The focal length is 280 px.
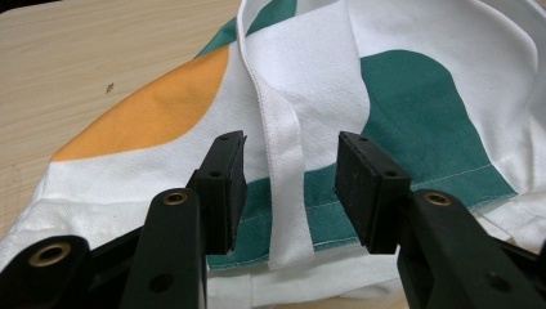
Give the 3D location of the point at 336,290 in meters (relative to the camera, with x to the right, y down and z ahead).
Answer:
(0.037, 0.079, 0.161)

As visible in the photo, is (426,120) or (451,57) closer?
(426,120)

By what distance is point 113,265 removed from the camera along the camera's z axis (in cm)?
6.7

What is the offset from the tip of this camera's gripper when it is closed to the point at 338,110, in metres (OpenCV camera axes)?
(0.038, -0.024, 0.075)

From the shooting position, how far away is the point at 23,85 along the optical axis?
0.277 meters

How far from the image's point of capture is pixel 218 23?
35.3cm

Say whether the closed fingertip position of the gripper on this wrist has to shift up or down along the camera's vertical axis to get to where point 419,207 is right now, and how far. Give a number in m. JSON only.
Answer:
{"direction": "down", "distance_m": 0.018}

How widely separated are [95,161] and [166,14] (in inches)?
10.76

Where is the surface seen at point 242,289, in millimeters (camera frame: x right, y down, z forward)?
(-17, 76, 157)

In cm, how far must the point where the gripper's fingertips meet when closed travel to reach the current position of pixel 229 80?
9.4

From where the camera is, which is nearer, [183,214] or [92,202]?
[183,214]

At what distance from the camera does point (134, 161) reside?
0.561 feet

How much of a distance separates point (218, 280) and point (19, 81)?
29.4 cm

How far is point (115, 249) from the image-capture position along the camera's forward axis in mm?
67

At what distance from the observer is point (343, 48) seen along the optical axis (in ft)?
0.644

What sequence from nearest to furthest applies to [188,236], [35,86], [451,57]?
[188,236] < [451,57] < [35,86]

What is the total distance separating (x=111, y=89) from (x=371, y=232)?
0.284 meters

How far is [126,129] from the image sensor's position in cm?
17.5

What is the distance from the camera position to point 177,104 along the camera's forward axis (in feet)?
0.597

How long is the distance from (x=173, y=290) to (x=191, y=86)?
0.157 metres

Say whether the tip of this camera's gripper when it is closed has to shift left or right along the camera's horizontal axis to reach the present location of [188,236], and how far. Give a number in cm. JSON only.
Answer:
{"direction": "left", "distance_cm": 2.3}

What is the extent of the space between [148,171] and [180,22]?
25.8 centimetres

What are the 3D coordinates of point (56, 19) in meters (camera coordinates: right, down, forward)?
(-0.275, -0.170, 0.351)

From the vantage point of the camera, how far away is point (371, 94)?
0.647 feet

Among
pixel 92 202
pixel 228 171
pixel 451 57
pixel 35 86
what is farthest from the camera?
pixel 35 86

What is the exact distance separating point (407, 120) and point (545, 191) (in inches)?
4.04
